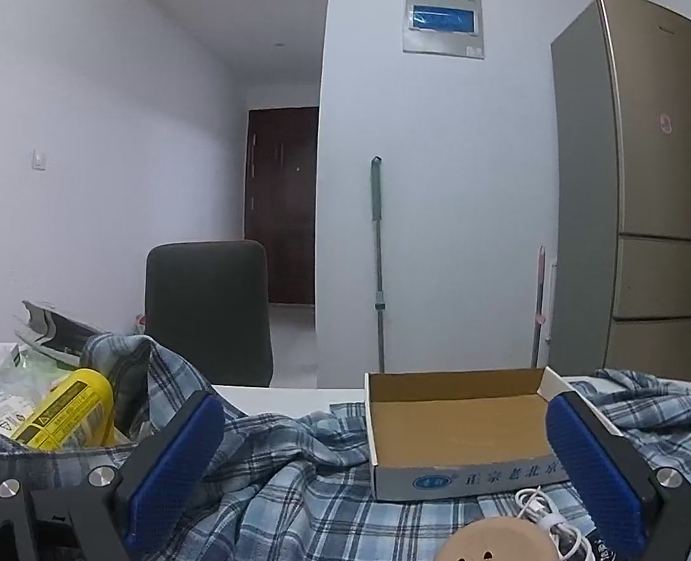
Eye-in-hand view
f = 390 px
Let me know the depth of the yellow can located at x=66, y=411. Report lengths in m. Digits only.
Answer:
0.204
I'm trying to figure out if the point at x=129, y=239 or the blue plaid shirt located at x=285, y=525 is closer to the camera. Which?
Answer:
blue plaid shirt located at x=285, y=525
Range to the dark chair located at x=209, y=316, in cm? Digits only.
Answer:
105.0
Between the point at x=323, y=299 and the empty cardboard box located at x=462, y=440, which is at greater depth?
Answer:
point at x=323, y=299
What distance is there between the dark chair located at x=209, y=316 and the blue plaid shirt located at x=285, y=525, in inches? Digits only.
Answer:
34.7
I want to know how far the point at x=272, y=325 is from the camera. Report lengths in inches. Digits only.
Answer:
143.8
